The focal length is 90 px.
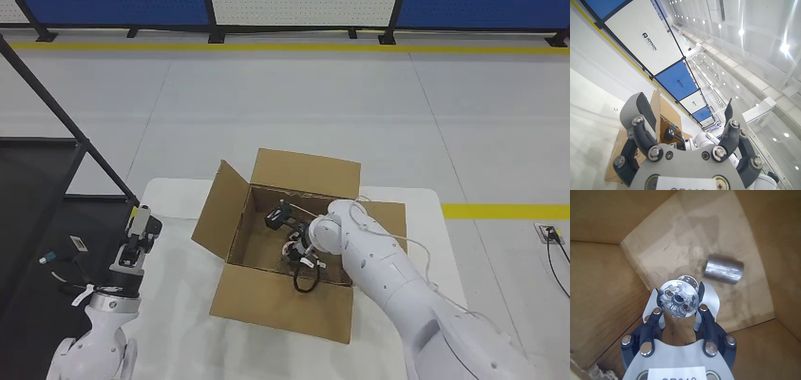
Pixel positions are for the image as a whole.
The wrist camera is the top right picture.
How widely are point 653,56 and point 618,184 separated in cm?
234.1

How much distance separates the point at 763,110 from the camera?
186.84 inches

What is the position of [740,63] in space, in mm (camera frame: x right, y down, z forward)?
(3735, -2204, 5980)

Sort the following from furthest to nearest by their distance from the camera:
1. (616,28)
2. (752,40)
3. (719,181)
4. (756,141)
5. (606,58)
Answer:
(756,141)
(752,40)
(616,28)
(606,58)
(719,181)

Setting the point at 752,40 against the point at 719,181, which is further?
the point at 752,40

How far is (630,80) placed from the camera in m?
1.59

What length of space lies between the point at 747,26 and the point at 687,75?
15.398ft

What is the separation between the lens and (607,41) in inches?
58.14

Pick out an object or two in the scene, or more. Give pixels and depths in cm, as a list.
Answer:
- box (665, 115): 47.6 cm

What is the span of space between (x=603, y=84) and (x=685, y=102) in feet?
9.33

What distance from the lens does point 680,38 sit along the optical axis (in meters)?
8.14

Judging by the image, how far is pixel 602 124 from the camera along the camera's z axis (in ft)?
1.04

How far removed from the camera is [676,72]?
2.62 meters

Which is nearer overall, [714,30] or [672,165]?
[672,165]

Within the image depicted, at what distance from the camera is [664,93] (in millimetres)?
2889

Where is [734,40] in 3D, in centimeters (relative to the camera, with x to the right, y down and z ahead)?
(306.7, -355.4, 543.9)

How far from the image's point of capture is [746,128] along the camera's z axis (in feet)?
0.27

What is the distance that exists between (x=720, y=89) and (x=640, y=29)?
22.964 ft
